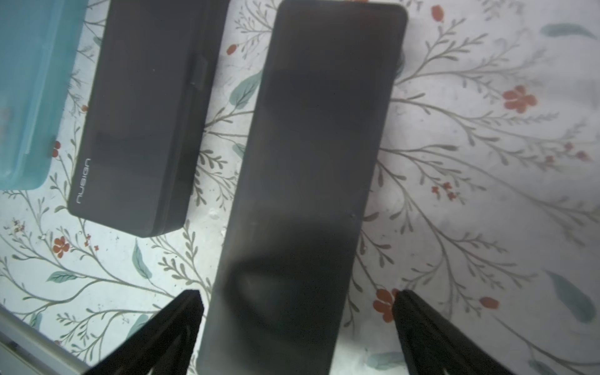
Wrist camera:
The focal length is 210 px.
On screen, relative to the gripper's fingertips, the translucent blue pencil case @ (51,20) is higher.
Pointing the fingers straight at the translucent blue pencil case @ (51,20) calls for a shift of 201 mm left and 124 mm up.
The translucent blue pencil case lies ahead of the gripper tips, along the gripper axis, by 143 mm.
